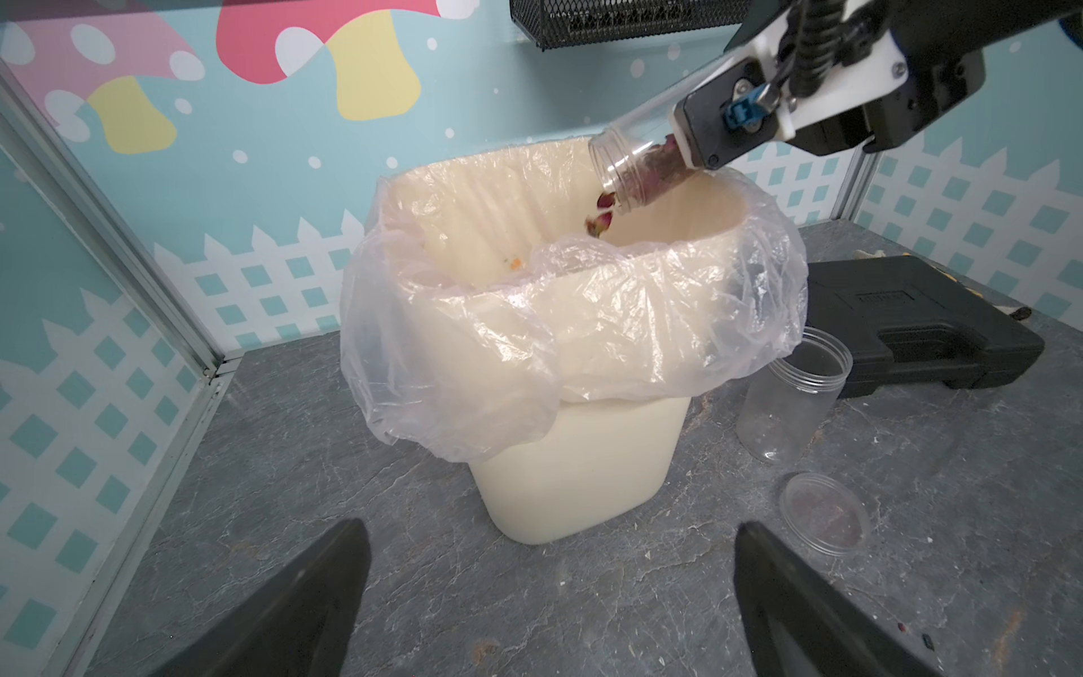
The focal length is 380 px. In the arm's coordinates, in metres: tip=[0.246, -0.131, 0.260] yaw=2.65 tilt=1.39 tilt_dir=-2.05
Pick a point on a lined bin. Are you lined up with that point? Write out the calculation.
Lined bin: at (576, 487)
Spot straight below the gripper: below the picture
Error right in the picture ≈ 0.011 m
Error up in the picture ≈ 0.111 m
Picture right, in the arm's axes = (cos(yaw), sin(yaw)) = (cos(2.65), sin(2.65)) = (-0.882, 0.472)
Picture up, in the arm's axes = (-sin(yaw), cos(yaw)) = (-0.472, -0.882)
Move = error right × picture right + error up × picture up = 0.011 × (-0.882, 0.472) + 0.111 × (-0.472, -0.882) = (-0.062, -0.093) m
Goal = tip + move = (0.246, -0.131) + (-0.062, -0.093) = (0.184, -0.224) m
Distance to move = √((-0.062)² + (-0.093)²) = 0.112 m
Lined up (within 0.02 m)? 0.112 ≥ 0.02, so no
